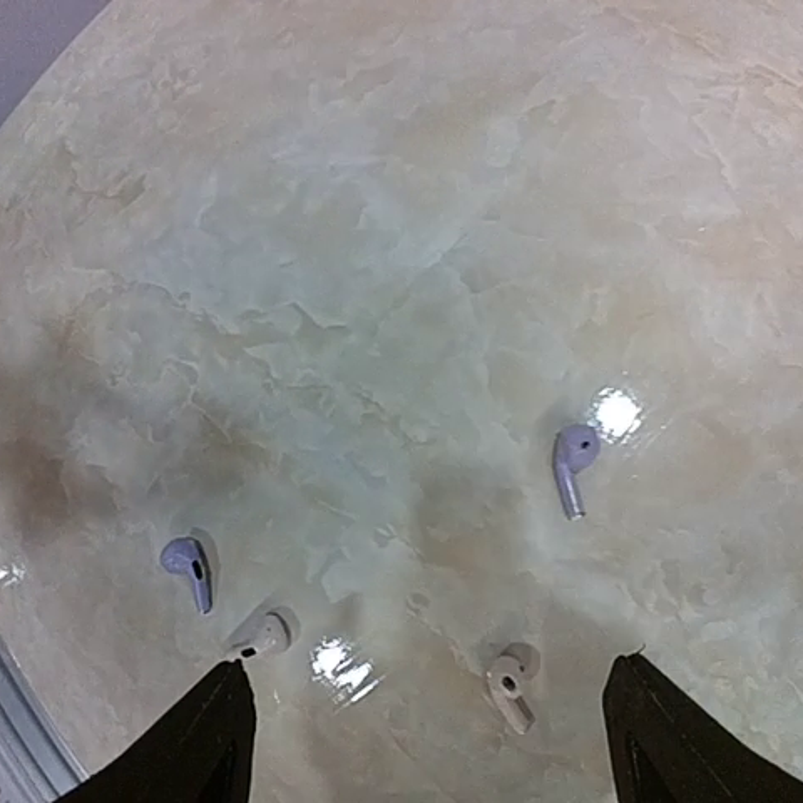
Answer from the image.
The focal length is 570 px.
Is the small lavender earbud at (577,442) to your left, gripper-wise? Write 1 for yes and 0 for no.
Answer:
0
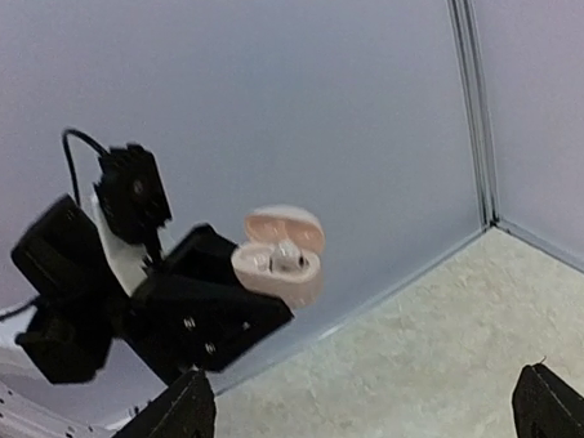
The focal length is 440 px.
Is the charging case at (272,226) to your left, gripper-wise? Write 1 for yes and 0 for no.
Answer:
1
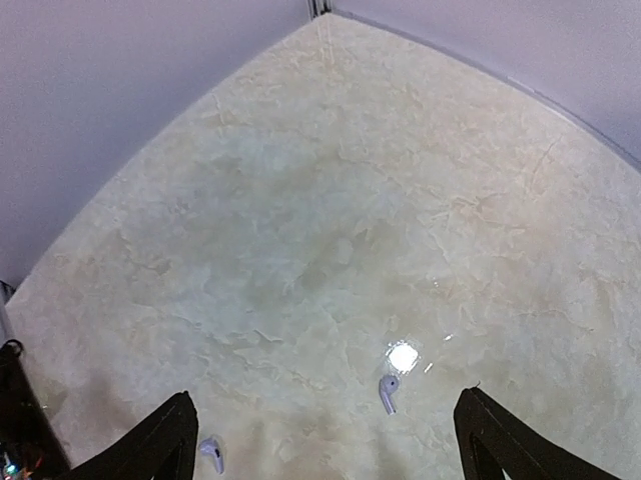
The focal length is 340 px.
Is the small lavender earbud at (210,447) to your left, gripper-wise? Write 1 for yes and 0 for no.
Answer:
1
